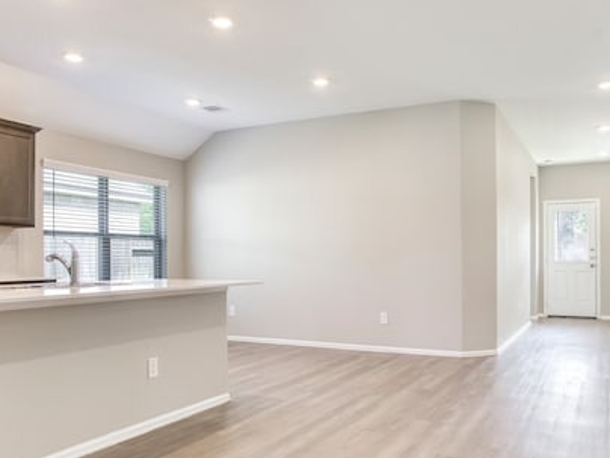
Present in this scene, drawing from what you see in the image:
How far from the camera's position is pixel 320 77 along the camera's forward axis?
200 inches

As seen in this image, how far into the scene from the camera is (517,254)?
23.5 feet

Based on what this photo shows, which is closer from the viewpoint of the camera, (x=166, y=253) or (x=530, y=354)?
(x=530, y=354)

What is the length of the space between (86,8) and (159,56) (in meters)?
0.93

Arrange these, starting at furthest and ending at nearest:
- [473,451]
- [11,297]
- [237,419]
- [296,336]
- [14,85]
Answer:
[296,336]
[14,85]
[237,419]
[473,451]
[11,297]

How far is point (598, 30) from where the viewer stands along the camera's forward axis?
12.9ft

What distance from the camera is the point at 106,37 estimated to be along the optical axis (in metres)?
4.15

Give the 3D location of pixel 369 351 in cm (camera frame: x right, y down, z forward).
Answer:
(73, 139, 603)

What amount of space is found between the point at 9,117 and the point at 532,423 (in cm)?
520

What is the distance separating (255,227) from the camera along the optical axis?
273 inches

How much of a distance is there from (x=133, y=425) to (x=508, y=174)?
207 inches

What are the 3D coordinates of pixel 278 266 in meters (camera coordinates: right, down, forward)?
(-0.32, 0.48, 6.73)

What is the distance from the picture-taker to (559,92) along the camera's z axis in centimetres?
544

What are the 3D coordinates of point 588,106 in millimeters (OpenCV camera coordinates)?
(3101, -1332, 5900)

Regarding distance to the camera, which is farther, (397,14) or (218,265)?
(218,265)

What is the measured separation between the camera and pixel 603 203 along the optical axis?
9061mm

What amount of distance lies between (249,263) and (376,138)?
225cm

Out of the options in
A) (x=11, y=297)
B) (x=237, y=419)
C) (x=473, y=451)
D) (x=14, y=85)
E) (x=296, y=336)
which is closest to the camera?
(x=11, y=297)

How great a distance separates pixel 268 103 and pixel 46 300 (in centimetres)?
391

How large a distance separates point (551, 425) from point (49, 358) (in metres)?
3.01

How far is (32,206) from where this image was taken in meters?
5.27

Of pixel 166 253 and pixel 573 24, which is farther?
pixel 166 253

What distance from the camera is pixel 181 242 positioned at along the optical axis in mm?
7502
